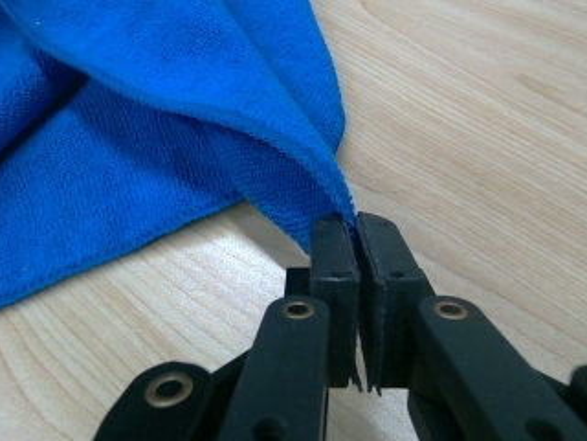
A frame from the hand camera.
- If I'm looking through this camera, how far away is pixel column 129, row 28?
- Around 16.9 cm
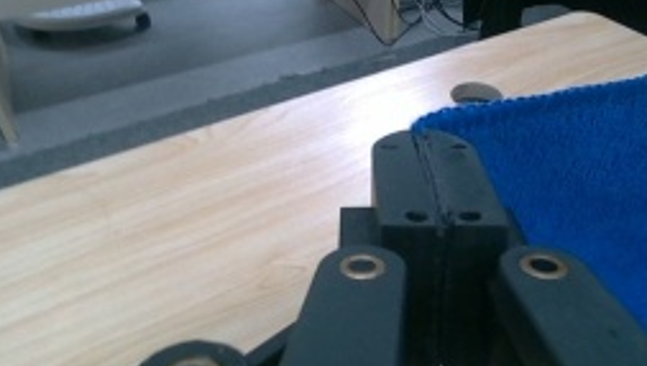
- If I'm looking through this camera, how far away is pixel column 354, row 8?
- Around 193.8 cm
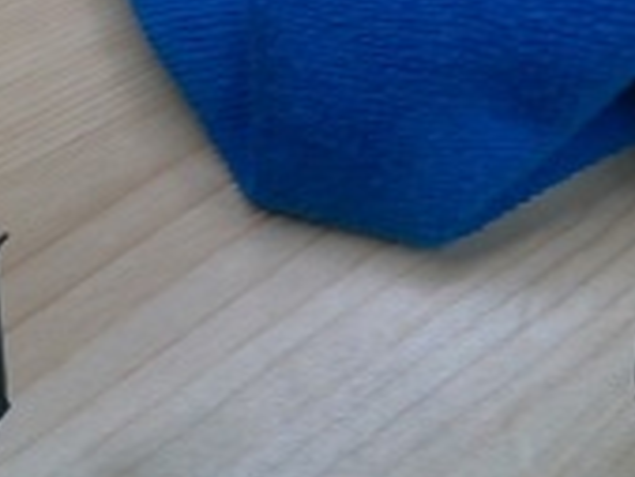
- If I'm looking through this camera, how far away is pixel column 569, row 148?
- Around 15.4 cm
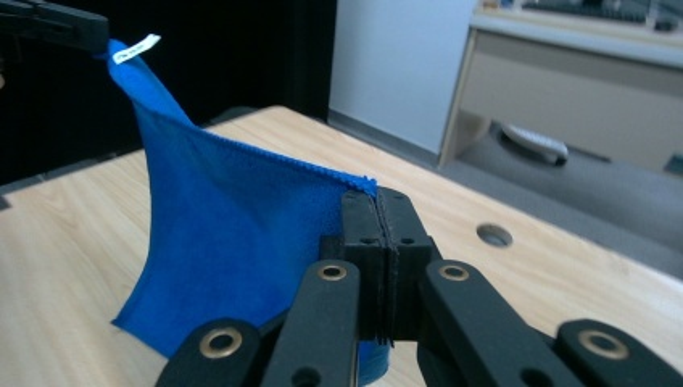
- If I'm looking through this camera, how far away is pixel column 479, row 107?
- Around 155.7 cm
